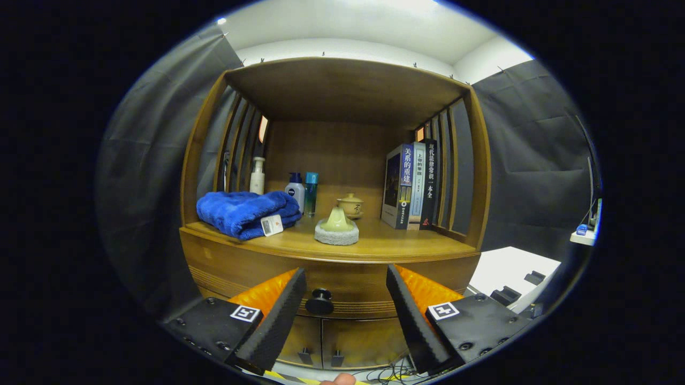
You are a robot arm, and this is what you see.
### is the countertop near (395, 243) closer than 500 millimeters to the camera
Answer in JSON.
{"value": true}

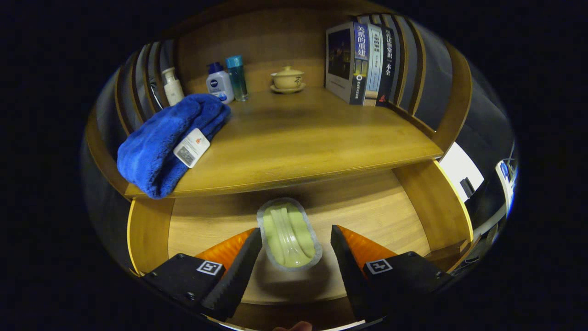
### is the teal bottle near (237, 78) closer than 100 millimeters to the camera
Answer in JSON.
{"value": false}

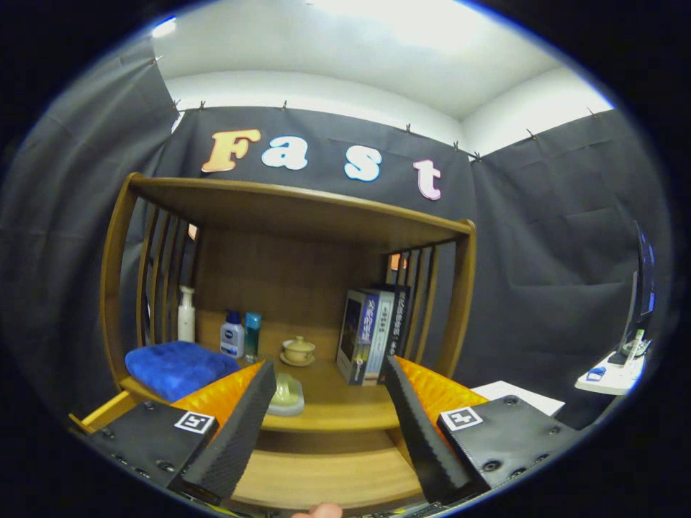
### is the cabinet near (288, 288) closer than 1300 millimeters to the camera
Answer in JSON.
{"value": true}

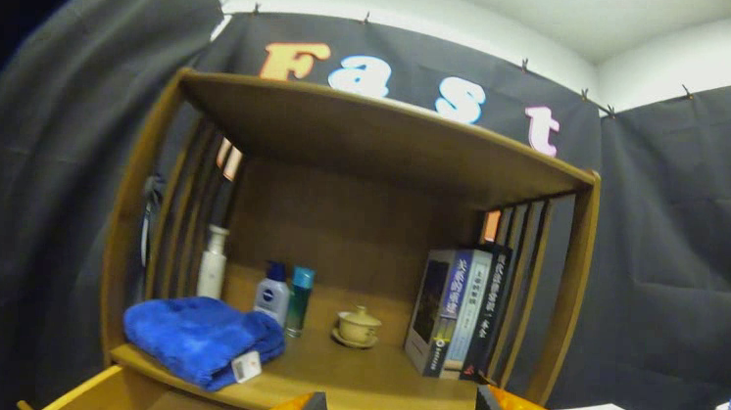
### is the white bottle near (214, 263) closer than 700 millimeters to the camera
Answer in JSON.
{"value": true}

